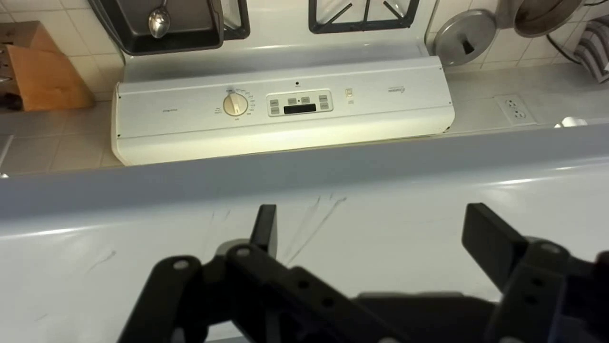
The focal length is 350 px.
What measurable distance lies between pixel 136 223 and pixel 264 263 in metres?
0.14

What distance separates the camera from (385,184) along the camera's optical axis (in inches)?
8.91

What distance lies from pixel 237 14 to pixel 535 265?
834 mm

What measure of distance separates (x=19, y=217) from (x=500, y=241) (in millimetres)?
260

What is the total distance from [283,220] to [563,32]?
3.626 ft

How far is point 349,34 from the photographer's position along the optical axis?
0.88 metres

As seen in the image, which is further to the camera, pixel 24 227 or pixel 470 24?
pixel 470 24

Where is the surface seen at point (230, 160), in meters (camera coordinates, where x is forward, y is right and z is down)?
(0.235, -0.052, -0.009)

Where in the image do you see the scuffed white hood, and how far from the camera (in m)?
(375,237), 0.254 m

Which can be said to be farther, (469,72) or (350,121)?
(469,72)

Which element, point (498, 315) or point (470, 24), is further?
point (470, 24)

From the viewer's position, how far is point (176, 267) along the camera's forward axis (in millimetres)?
104

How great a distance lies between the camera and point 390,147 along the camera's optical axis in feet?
0.80

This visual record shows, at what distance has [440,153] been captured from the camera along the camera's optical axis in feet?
0.79

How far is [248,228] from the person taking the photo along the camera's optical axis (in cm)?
23.0

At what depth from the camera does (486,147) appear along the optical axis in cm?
24.4

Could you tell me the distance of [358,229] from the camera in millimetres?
246

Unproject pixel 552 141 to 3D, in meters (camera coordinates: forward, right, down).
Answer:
(0.247, 0.173, -0.023)
